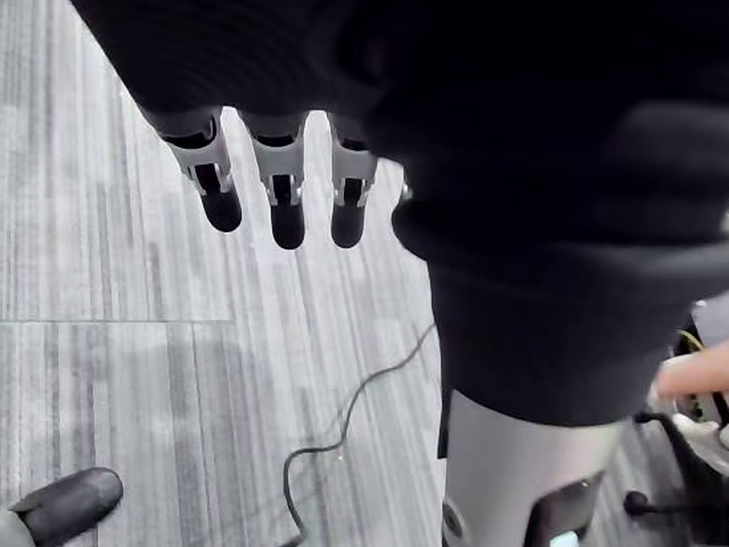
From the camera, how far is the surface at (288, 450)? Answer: 66.7 cm.
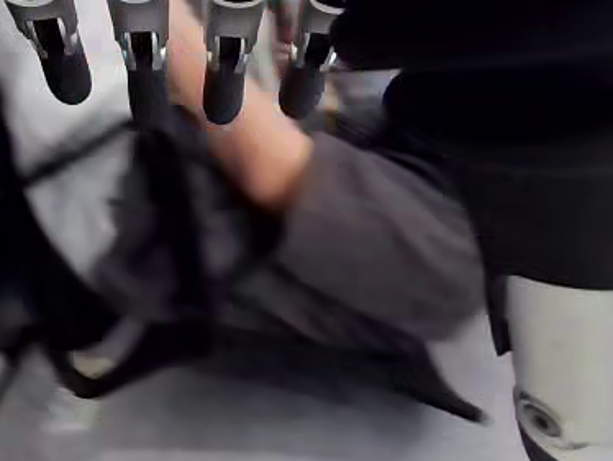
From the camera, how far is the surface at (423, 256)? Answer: 56.3 cm.
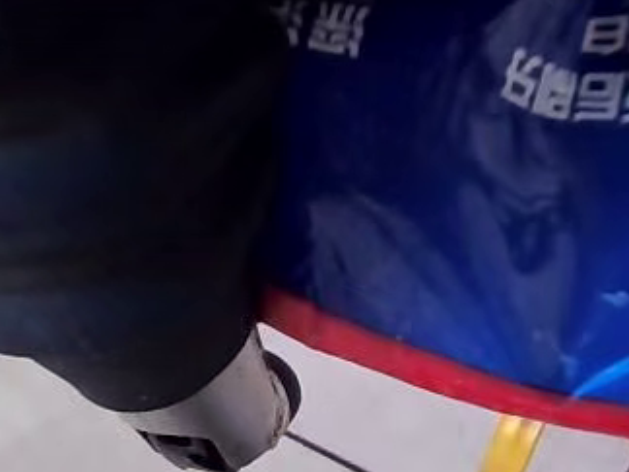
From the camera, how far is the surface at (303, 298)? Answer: 7.8 cm.
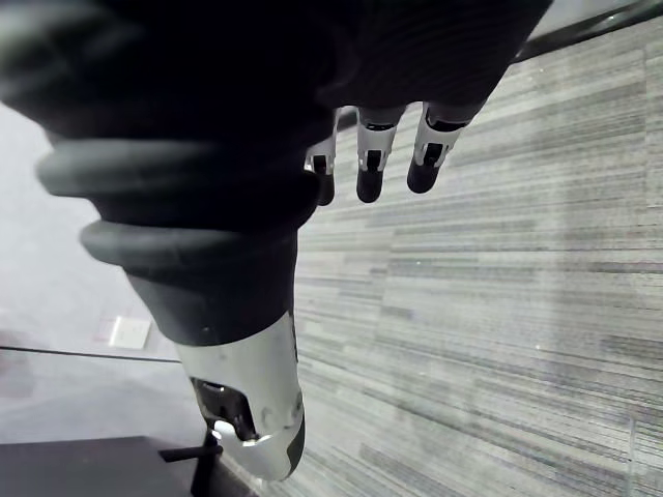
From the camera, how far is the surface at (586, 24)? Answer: 59.6 cm.
